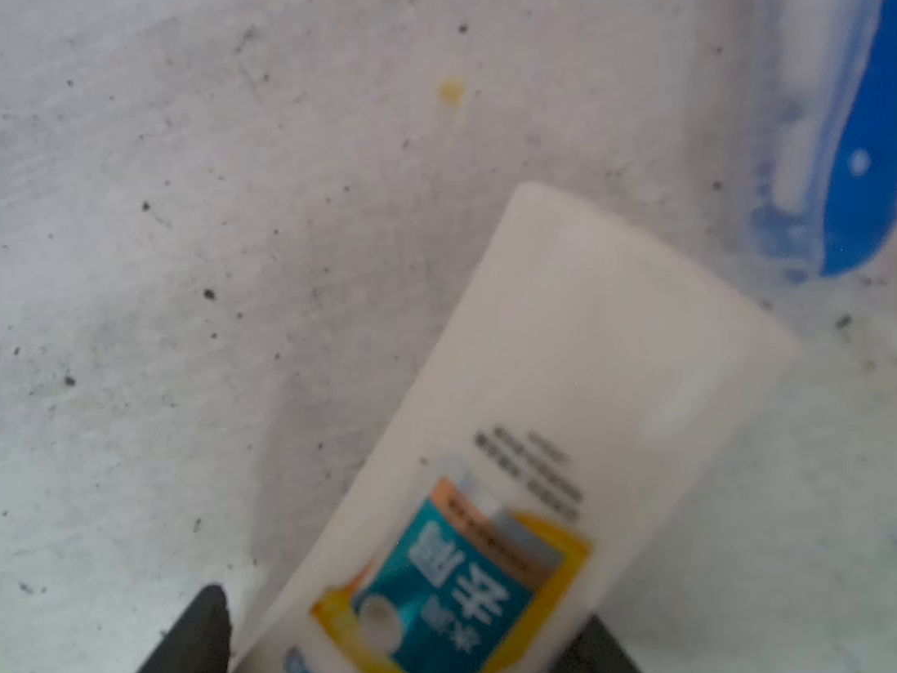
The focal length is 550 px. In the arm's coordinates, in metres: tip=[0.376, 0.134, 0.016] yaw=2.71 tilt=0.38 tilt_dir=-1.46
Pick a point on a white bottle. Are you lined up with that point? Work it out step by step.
White bottle: pixel (487, 551)
Spot straight below the gripper: (385, 606)
Error right in the image ~ 0.016 m
Error up in the image ~ 0.022 m
Image right, in the arm's axes = (cos(yaw), sin(yaw)) = (cos(2.71), sin(2.71)) = (-0.908, 0.418)
Image up, in the arm's axes = (-sin(yaw), cos(yaw)) = (-0.418, -0.908)
Move = error right * image right + error up * image up = 0.016 * (-0.908, 0.418) + 0.022 * (-0.418, -0.908) = (-0.024, -0.013) m
New position = tip + move = (0.376, 0.134) + (-0.024, -0.013) = (0.352, 0.121) m
Distance to move = sqrt((-0.024)**2 + (-0.013)**2) = 0.027 m
Lined up (within 0.02 m)? 0.027 >= 0.02, so no
